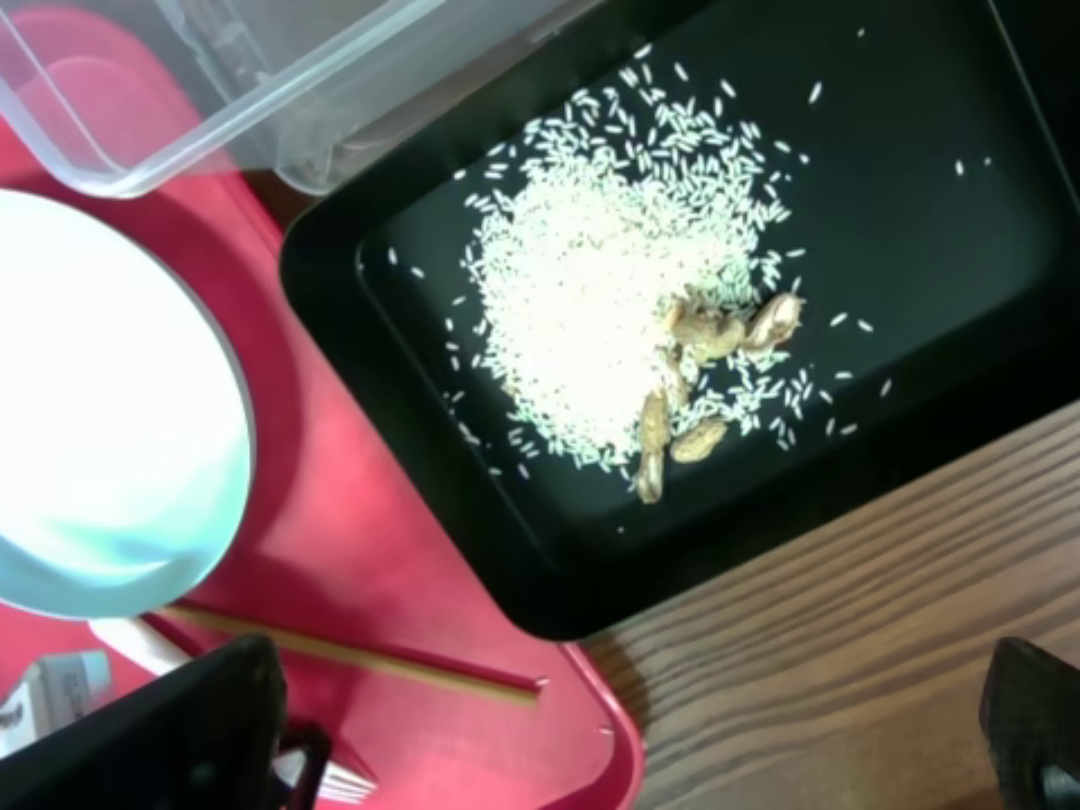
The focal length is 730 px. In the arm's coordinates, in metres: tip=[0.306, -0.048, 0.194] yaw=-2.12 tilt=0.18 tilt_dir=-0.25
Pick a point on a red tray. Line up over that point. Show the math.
Red tray: at (340, 570)
Spot straight below the gripper: (661, 364)
Error right in the image ≈ -0.143 m
Error up in the image ≈ -0.099 m
Image right, in the arm's axes = (cos(yaw), sin(yaw)) = (cos(-2.12), sin(-2.12)) = (-0.522, -0.853)
Image up, in the arm's axes = (-sin(yaw), cos(yaw)) = (0.853, -0.522)
Move = error right * image right + error up * image up = -0.143 * (-0.522, -0.853) + (-0.099) * (0.853, -0.522) = (-0.010, 0.174) m
Goal = tip + move = (0.306, -0.048) + (-0.010, 0.174) = (0.296, 0.126) m
Length of the move = sqrt((-0.010)^2 + 0.174^2) = 0.174 m
Lined up before moving (within 0.02 m)? 0.174 >= 0.02, so no
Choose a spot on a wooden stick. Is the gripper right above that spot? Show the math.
Wooden stick: at (307, 644)
Spot straight below the gripper: (661, 364)
Error right in the image ≈ -0.164 m
Error up in the image ≈ -0.139 m
Image right, in the arm's axes = (cos(yaw), sin(yaw)) = (cos(-2.12), sin(-2.12)) = (-0.522, -0.853)
Image up, in the arm's axes = (-sin(yaw), cos(yaw)) = (0.853, -0.522)
Move = error right * image right + error up * image up = -0.164 * (-0.522, -0.853) + (-0.139) * (0.853, -0.522) = (-0.033, 0.212) m
Goal = tip + move = (0.306, -0.048) + (-0.033, 0.212) = (0.273, 0.164) m
Length of the move = sqrt((-0.033)^2 + 0.212^2) = 0.215 m
Lined up (within 0.02 m)? 0.215 >= 0.02, so no
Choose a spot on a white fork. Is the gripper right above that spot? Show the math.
White fork: at (127, 633)
Spot straight below the gripper: (661, 364)
Error right in the image ≈ -0.249 m
Error up in the image ≈ -0.134 m
Image right, in the arm's axes = (cos(yaw), sin(yaw)) = (cos(-2.12), sin(-2.12)) = (-0.522, -0.853)
Image up, in the arm's axes = (-sin(yaw), cos(yaw)) = (0.853, -0.522)
Move = error right * image right + error up * image up = -0.249 * (-0.522, -0.853) + (-0.134) * (0.853, -0.522) = (0.016, 0.282) m
Goal = tip + move = (0.306, -0.048) + (0.016, 0.282) = (0.322, 0.234) m
Length of the move = sqrt(0.016^2 + 0.282^2) = 0.282 m
Lined up (within 0.02 m)? 0.282 >= 0.02, so no
